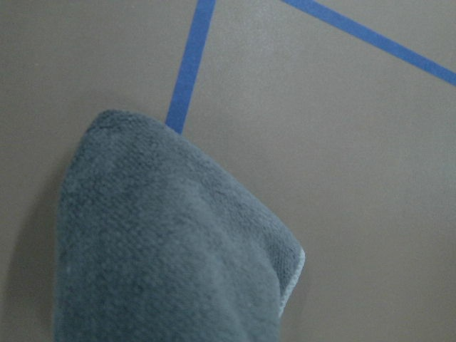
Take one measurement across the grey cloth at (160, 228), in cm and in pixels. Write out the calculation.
Actual size ≈ 11.2 cm
Edges: (57, 225), (291, 234)
Apparent size = sqrt((291 - 57)^2 + (234 - 225)^2) = 234 px
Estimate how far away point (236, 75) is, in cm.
18.9
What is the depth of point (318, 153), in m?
0.207
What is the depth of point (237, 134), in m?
0.188
